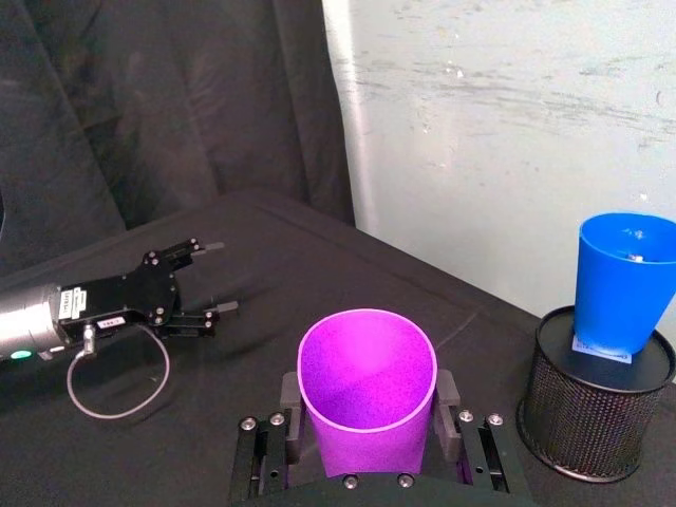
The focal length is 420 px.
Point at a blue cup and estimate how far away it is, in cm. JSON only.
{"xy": [625, 289], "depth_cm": 24.5}
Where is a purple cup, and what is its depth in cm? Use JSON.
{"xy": [367, 361], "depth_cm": 17.4}
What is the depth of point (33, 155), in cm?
65.2
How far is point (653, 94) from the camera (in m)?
0.503
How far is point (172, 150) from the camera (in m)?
0.795
